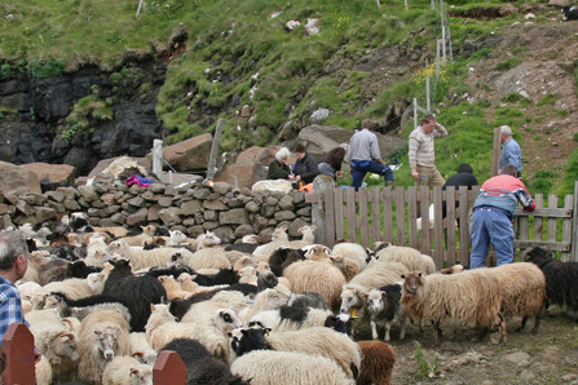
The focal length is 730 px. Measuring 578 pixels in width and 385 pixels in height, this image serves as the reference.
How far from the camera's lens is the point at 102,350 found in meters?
6.98

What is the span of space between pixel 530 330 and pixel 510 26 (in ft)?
50.3

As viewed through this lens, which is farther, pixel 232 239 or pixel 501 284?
pixel 232 239

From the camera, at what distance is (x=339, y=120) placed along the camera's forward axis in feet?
71.2

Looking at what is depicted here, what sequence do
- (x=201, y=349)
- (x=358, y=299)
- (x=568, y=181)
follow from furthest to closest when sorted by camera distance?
(x=568, y=181) > (x=358, y=299) > (x=201, y=349)

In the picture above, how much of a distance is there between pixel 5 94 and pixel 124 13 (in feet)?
21.9

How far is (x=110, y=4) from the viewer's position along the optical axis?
114 ft

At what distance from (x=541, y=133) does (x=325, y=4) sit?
14712 millimetres

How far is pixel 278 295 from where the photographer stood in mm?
8583

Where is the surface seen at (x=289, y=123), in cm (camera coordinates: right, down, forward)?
(0, -215, 2311)

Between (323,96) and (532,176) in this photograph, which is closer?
(532,176)

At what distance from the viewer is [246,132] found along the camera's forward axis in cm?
2434

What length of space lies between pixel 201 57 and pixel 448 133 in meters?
15.6

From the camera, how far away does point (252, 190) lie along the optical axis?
15.7 metres

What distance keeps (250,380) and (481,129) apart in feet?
41.3

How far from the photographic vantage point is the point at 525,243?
11.0m

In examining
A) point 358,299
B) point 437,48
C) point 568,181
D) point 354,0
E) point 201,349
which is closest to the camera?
point 201,349

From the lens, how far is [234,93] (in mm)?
26837

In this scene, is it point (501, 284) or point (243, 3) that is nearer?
point (501, 284)

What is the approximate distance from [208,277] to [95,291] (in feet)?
5.56

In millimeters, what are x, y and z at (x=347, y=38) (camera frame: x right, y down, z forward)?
(2054, -5427, 26175)

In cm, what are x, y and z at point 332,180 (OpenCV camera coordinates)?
(95, -26, 1579)

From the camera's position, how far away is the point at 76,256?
12918 mm
